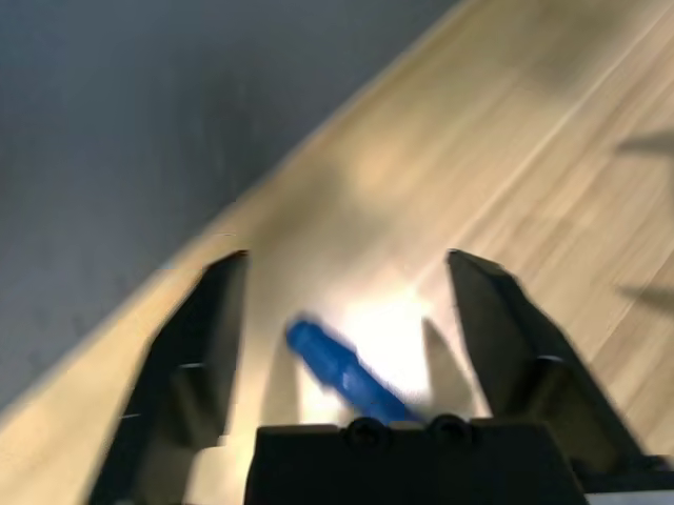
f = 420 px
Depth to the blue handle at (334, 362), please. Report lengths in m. roughly 0.18 meters
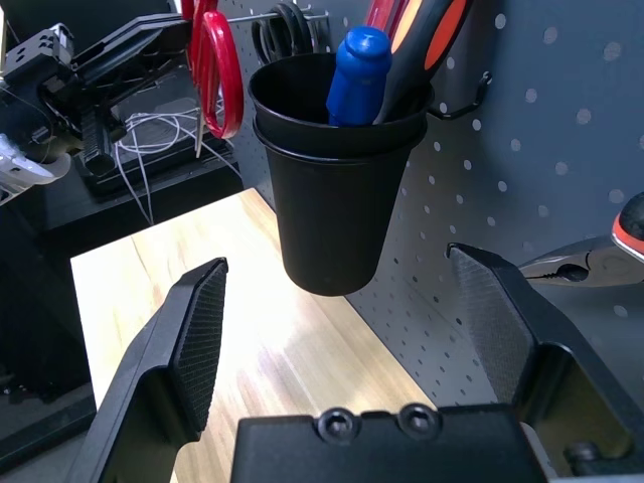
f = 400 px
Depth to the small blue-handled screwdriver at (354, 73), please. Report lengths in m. roughly 0.16 meters
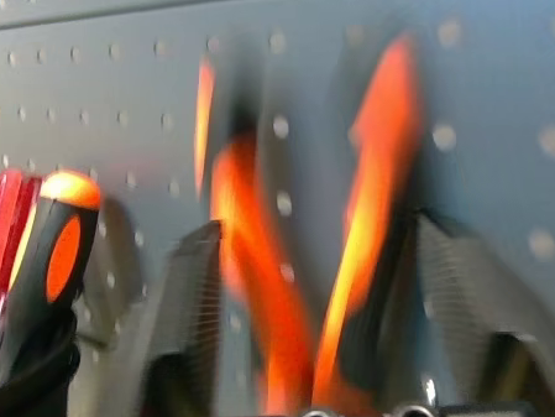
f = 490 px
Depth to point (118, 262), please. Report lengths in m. roughly 0.21 meters
